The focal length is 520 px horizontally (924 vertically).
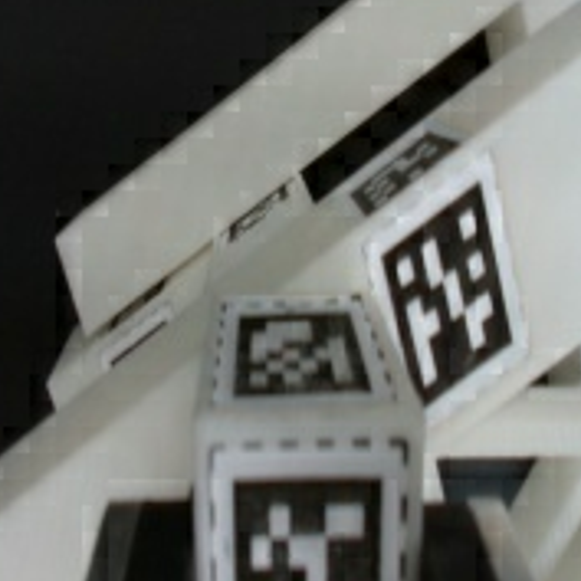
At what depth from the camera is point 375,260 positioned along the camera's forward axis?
104mm

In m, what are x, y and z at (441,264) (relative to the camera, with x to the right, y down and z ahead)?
(0.030, -0.003, 0.105)

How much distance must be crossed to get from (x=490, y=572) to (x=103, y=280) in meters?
0.13

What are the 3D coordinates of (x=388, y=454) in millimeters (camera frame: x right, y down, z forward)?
(13, 12, 68)

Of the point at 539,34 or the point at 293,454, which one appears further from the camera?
the point at 539,34

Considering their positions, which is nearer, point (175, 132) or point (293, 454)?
point (293, 454)

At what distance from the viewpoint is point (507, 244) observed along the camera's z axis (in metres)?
0.11

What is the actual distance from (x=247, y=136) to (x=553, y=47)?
87 millimetres

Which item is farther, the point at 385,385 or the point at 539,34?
the point at 539,34

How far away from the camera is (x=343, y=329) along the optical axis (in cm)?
8.4

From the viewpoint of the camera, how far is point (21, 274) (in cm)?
19.4

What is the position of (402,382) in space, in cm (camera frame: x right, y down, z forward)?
(1.5, 0.7, 7.3)

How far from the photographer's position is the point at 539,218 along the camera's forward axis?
0.11 meters

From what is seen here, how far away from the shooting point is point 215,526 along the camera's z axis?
0.07 meters

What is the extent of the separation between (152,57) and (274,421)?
0.14 meters

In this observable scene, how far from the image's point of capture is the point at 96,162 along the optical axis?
190 millimetres

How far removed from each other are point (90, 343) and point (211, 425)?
129 millimetres

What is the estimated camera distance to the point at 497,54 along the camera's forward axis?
18.4 centimetres

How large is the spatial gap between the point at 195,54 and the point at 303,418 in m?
0.14

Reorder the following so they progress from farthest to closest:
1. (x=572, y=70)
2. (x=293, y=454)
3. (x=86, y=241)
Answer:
(x=86, y=241)
(x=572, y=70)
(x=293, y=454)

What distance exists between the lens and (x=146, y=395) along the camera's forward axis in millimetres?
109

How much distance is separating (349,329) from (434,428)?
3.5cm

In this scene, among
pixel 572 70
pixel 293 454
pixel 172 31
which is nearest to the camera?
pixel 293 454
